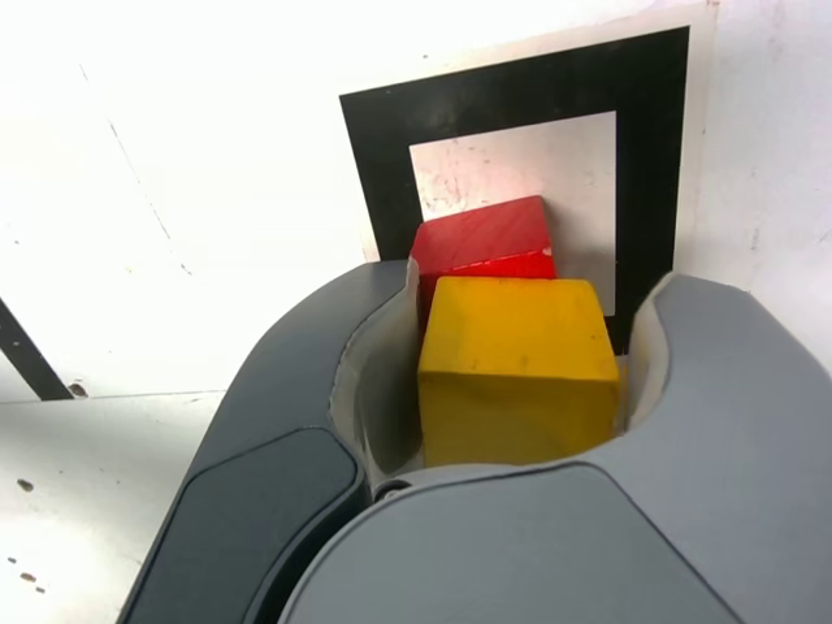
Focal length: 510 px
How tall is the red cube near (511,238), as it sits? around 0.039m
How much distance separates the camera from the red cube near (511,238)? around 0.139m
